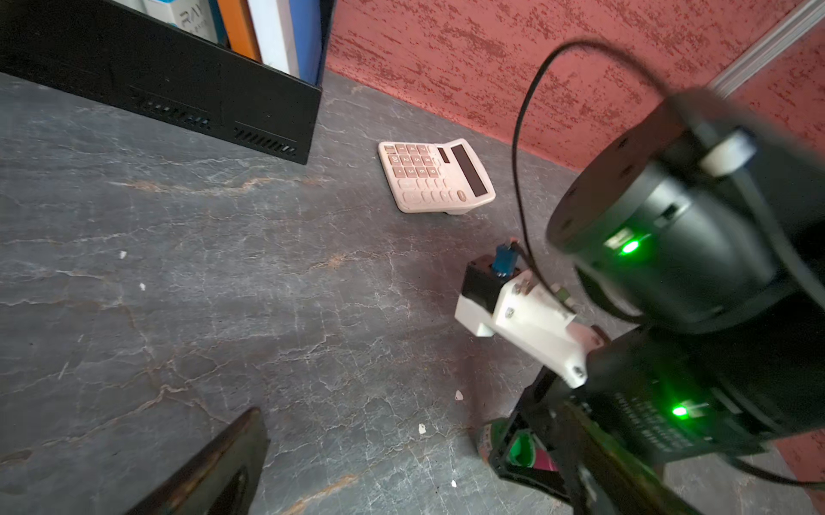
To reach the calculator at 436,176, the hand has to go right.
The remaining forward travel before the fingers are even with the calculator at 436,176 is 14 inches.
